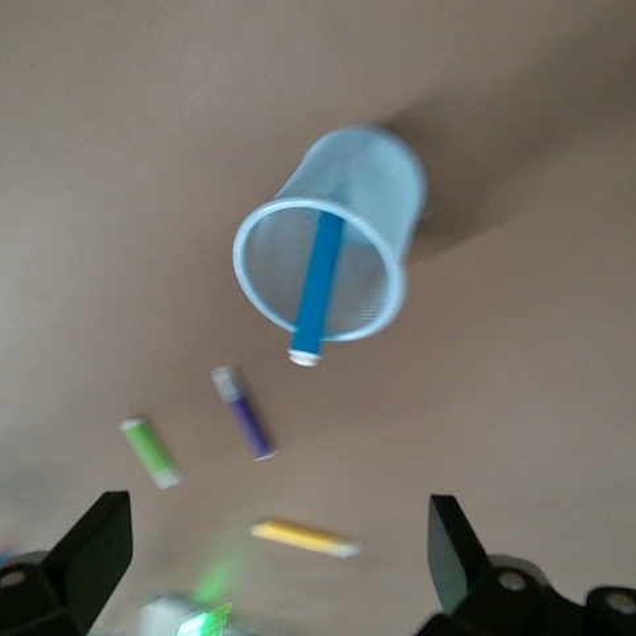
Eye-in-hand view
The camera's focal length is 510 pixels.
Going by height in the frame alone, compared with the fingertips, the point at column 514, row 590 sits lower.
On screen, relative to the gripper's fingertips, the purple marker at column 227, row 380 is higher.
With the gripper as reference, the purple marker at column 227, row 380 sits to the left.
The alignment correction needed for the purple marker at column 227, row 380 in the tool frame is 7.7 cm left and 3.9 cm down.
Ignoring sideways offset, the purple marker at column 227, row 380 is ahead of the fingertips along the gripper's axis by 33.6 cm.
